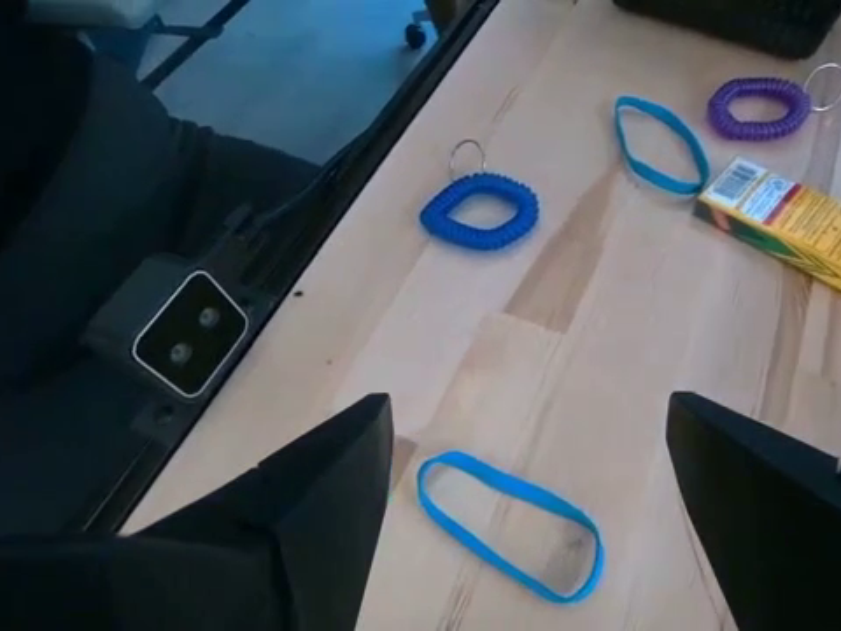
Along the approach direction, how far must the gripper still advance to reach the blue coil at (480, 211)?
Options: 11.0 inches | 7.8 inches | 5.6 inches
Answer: 7.8 inches
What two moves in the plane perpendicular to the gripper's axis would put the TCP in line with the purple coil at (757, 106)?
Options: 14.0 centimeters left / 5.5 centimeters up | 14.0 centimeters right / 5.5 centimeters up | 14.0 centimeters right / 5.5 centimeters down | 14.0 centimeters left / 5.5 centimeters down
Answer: 14.0 centimeters right / 5.5 centimeters up
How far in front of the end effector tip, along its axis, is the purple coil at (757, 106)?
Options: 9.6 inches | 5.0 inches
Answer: 9.6 inches
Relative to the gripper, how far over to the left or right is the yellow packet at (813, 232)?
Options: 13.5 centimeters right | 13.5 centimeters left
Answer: 13.5 centimeters right
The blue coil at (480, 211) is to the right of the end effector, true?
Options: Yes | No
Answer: No
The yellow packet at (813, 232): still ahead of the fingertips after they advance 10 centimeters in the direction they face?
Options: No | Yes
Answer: Yes
